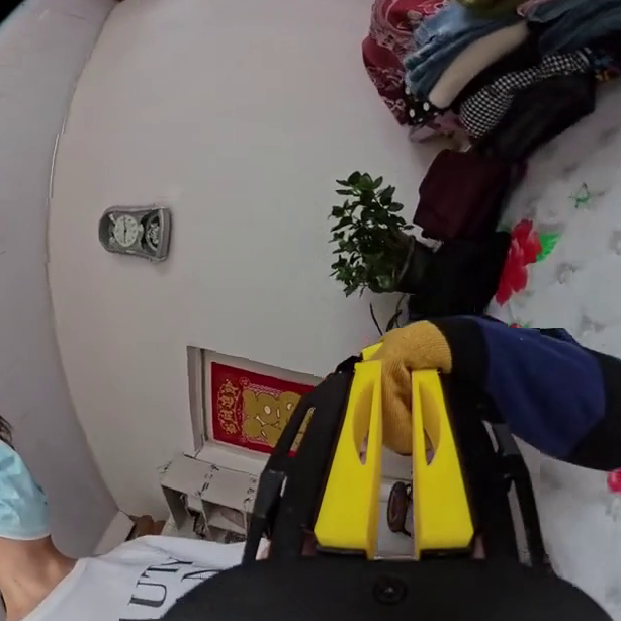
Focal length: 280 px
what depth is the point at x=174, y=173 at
182 cm.

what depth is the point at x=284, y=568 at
4 cm.

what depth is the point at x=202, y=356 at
225 cm.

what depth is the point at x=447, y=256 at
88 cm.

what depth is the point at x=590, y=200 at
40 cm.

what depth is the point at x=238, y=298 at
194 cm.

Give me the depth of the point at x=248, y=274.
189 cm.

